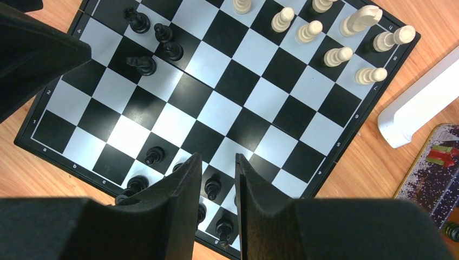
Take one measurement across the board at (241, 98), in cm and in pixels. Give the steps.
Physical size ≈ 27.8 cm
Edge pixels: (78, 12), (342, 152)
Size in the image = √((342 - 78)² + (152 - 12)²) = 299 px
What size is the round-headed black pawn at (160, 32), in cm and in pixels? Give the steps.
Physical size ≈ 1.5 cm
Edge pixels: (154, 34), (172, 31)
Size in the image = √((172 - 154)² + (34 - 31)²) = 18 px
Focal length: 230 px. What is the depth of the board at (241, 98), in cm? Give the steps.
Distance = focal length × physical size / size in the image = 230 × 27.8 / 299 = 21.4 cm
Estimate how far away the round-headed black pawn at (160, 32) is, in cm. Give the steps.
Distance = focal length × physical size / size in the image = 230 × 1.5 / 18 = 19.2 cm
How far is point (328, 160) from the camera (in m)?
0.23
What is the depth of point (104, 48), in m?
0.21
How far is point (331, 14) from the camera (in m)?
0.21
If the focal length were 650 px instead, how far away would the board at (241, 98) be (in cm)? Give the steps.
Distance = focal length × physical size / size in the image = 650 × 27.8 / 299 = 60.4 cm
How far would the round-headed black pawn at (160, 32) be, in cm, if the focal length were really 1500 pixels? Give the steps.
Distance = focal length × physical size / size in the image = 1500 × 1.5 / 18 = 125.0 cm
